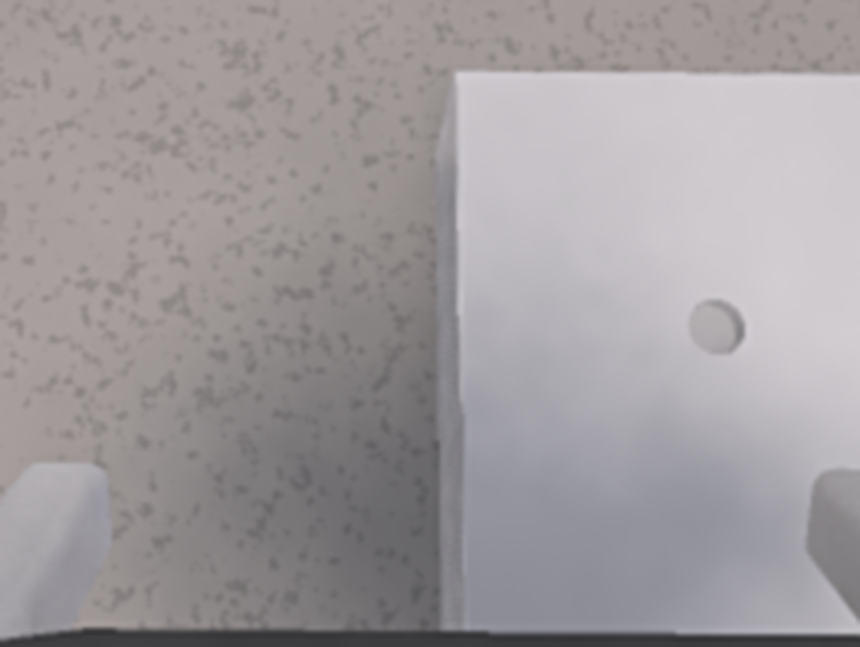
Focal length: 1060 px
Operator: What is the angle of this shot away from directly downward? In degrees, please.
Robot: 12
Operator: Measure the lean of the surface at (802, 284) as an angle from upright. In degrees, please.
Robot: 90
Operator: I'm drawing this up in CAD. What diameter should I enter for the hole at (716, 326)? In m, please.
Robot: 0.01
